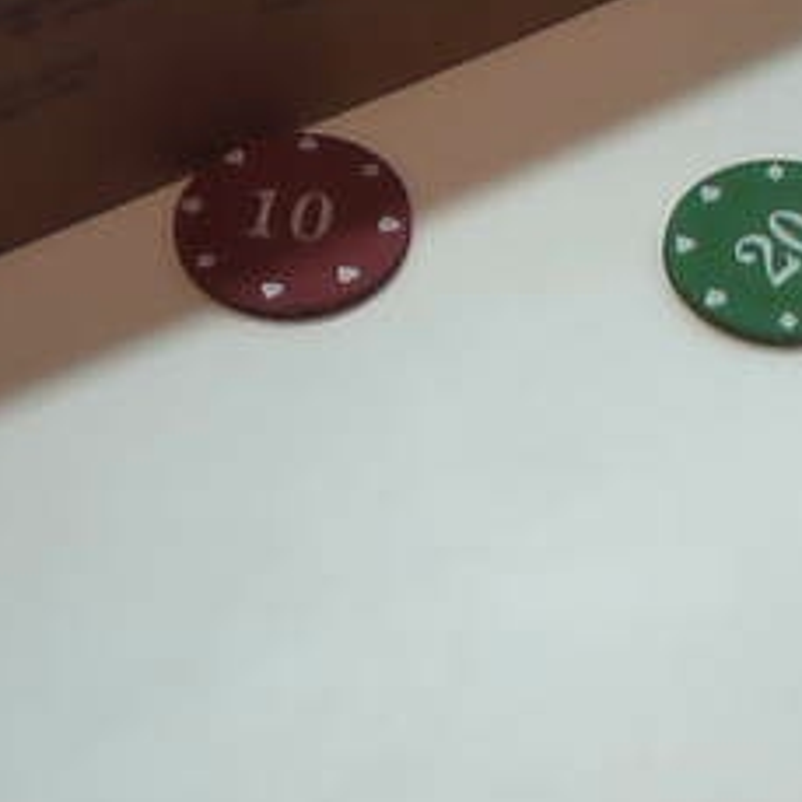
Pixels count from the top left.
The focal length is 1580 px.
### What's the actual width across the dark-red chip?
roughly 38 millimeters

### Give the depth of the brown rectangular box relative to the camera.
roughly 226 millimeters

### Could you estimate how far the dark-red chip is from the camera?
roughly 259 millimeters

